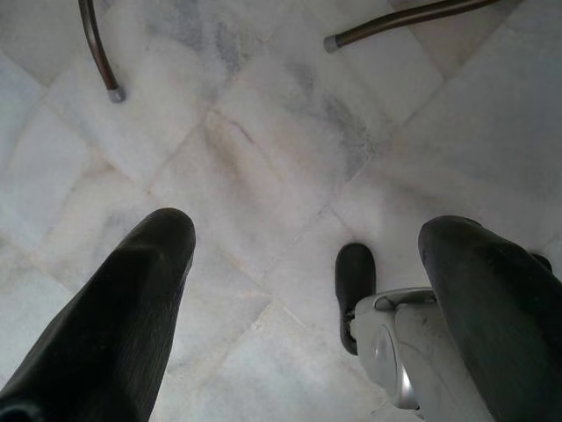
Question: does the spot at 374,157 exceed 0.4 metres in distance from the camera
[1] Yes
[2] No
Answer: 1

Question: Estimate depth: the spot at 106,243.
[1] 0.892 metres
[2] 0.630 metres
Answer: 2

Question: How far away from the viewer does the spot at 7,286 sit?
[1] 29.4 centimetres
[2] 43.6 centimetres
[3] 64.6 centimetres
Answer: 3

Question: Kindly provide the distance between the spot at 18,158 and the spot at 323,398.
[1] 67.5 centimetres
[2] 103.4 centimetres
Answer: 1

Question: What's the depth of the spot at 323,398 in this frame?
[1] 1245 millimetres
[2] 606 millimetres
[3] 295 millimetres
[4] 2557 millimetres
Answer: 2

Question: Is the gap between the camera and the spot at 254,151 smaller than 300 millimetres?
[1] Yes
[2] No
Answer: 2

